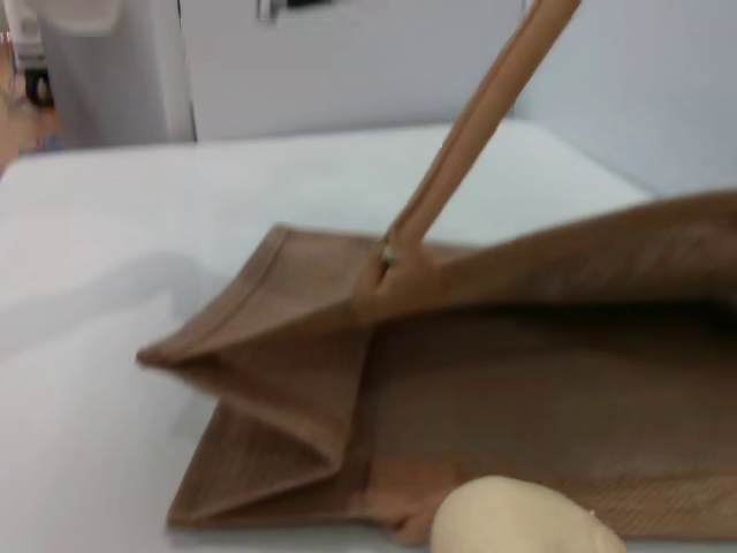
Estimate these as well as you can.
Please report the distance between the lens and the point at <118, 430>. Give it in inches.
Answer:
14 inches.
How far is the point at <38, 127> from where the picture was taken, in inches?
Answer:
116 inches.
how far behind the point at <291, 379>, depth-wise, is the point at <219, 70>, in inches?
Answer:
18 inches.
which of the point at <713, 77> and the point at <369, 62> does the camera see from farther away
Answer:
The point at <369, 62>.
